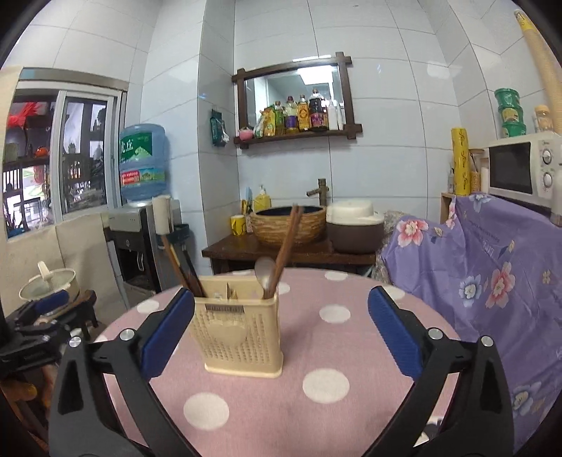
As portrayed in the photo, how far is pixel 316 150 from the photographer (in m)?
1.209

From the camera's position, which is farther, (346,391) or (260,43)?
(260,43)

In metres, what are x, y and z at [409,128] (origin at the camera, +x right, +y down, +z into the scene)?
(0.753, -0.581, 1.013)

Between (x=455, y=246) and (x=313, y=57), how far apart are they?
4.349 feet

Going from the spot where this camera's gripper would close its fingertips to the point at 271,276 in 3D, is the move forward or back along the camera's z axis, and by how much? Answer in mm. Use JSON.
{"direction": "forward", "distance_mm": 168}

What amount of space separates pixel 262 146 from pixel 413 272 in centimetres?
109.4

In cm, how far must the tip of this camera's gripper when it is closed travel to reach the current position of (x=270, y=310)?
14.3

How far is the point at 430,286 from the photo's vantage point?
645 millimetres

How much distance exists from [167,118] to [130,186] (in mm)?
447

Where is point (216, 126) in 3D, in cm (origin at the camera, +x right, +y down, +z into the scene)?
(-34.9, -54.1, 104.2)

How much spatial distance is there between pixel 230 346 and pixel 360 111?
1286mm

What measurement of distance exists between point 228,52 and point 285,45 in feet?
1.323

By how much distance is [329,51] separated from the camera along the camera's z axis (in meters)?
1.016

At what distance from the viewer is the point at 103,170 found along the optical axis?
900 millimetres

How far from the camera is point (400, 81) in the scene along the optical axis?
944 mm

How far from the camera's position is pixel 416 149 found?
103.0 cm

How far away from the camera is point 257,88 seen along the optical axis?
1220mm

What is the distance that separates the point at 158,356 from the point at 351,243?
0.787 meters

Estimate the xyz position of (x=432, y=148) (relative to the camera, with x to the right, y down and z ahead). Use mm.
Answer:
(901, -466, 996)

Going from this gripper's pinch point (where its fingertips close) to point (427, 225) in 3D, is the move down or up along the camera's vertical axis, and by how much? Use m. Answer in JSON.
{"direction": "up", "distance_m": 0.041}

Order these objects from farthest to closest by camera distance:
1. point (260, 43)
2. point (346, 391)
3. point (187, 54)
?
1. point (260, 43)
2. point (187, 54)
3. point (346, 391)

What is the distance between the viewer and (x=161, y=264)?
938mm

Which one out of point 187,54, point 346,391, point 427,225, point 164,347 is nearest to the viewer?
point 164,347

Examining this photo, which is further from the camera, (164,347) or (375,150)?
(375,150)

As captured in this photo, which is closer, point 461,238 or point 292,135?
point 461,238

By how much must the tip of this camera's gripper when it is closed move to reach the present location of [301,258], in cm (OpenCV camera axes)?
(7.9, 8.9, 73.4)

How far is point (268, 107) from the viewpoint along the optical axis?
1.152 metres
